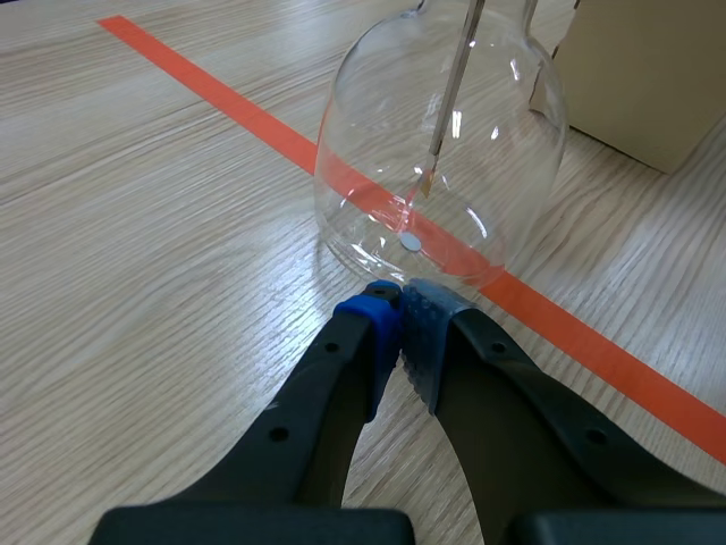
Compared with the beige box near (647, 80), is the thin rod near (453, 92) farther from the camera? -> no
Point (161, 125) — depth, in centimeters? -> 25.2 centimeters
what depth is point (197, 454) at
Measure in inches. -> 5.7 inches
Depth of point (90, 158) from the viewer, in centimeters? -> 23.0 centimeters
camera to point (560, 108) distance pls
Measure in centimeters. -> 15.6 centimeters
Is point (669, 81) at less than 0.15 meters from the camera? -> no
